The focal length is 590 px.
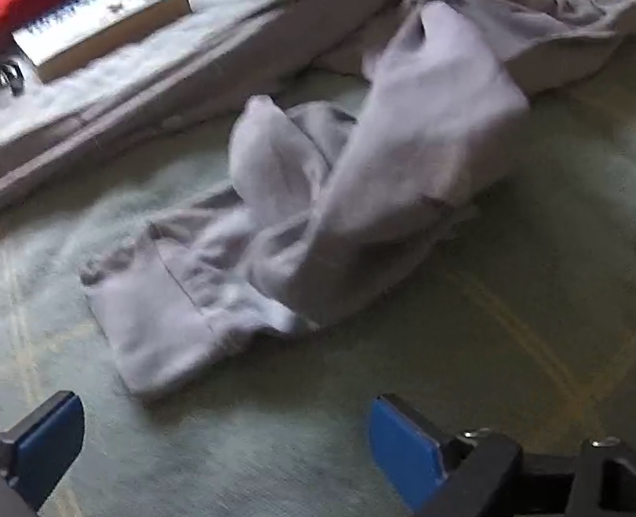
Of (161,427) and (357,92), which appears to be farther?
(357,92)

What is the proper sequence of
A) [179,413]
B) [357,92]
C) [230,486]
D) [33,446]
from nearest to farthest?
[33,446] → [230,486] → [179,413] → [357,92]

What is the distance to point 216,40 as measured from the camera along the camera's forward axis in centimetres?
36.6

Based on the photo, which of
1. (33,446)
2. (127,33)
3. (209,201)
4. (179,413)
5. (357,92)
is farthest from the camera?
(127,33)

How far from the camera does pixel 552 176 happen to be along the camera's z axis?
0.829ft

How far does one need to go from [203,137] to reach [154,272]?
0.123 meters

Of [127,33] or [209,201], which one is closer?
[209,201]

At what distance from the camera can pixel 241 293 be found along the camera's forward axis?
224mm

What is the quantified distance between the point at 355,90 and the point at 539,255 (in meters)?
0.170

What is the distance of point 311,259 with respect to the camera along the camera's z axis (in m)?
0.181

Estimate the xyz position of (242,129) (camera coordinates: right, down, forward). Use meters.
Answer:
(-0.035, -0.062, 0.277)

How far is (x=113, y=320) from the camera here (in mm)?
222

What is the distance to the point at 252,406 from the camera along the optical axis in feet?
0.613

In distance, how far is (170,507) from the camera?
0.534ft

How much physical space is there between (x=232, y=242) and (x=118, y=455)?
10.5 centimetres

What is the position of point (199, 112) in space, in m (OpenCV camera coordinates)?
(-0.071, -0.089, 0.345)

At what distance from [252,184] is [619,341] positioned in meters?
0.165

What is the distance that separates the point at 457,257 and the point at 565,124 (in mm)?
120

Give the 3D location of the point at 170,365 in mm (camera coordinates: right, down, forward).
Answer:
(-51, 38, 198)

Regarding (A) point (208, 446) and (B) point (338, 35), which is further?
(B) point (338, 35)

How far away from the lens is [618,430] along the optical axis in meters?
0.169

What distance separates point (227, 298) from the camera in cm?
22.3

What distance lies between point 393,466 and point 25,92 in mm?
559
